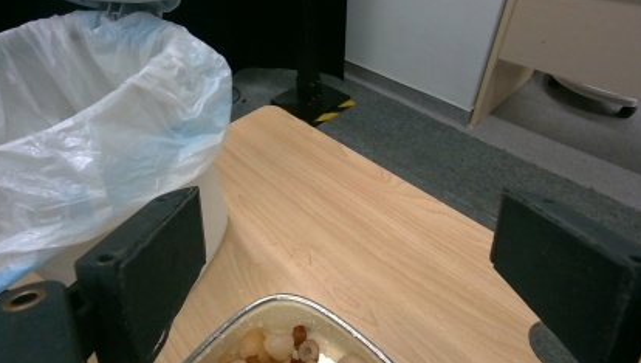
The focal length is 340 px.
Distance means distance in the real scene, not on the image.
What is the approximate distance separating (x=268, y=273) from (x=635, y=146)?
172.7 cm

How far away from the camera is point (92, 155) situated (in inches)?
7.83

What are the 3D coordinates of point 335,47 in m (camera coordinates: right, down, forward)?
(0.068, -0.616, 1.541)

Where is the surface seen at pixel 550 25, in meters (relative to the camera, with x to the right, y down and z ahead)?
(0.789, -0.534, 1.148)

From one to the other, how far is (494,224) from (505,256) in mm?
1218

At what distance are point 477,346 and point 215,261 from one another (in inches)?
11.69

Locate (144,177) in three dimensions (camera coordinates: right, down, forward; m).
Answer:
(-0.120, -0.003, 0.227)

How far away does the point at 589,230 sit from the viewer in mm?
68

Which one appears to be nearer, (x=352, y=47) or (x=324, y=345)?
(x=324, y=345)

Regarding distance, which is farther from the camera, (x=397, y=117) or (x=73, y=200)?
(x=397, y=117)

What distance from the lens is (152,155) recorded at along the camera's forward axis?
0.24 metres

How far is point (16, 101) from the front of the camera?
30.6cm

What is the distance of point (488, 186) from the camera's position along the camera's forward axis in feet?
4.22

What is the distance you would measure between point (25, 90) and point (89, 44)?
7.5 cm

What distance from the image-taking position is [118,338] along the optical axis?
6.1 centimetres

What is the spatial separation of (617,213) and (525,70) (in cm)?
83.9

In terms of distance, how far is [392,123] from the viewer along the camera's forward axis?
5.287 ft

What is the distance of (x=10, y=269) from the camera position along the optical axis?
200 millimetres

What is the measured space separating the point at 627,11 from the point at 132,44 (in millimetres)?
1334

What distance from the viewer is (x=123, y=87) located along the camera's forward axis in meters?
0.22

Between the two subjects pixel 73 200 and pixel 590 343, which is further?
pixel 73 200

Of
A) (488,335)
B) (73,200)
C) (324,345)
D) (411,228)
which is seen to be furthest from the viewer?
(411,228)

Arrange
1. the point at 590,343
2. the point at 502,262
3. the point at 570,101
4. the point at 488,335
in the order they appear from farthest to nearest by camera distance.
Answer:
the point at 570,101
the point at 488,335
the point at 502,262
the point at 590,343
